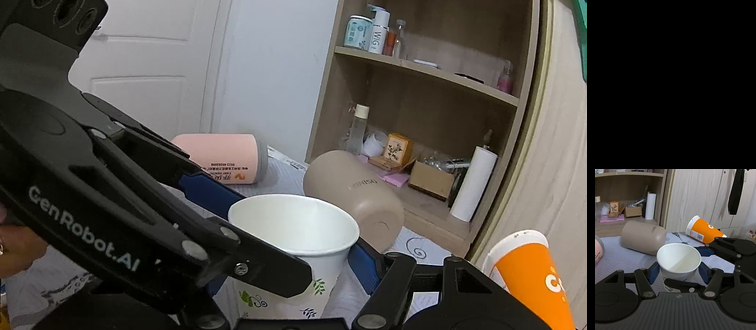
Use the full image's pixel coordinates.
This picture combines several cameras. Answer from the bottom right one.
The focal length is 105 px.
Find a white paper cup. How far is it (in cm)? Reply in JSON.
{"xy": [678, 260], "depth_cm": 16.2}
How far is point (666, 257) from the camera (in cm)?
15.5
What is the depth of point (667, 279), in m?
0.126
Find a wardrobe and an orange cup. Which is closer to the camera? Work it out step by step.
Wardrobe: pixel (705, 188), depth ≈ 61.7 cm
Orange cup: pixel (703, 231), depth ≈ 34.3 cm
Comparison: 34.3 < 61.7
Closer to the camera: orange cup
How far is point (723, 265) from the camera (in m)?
0.283
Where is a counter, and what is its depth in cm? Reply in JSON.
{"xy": [624, 256], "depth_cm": 23.5}
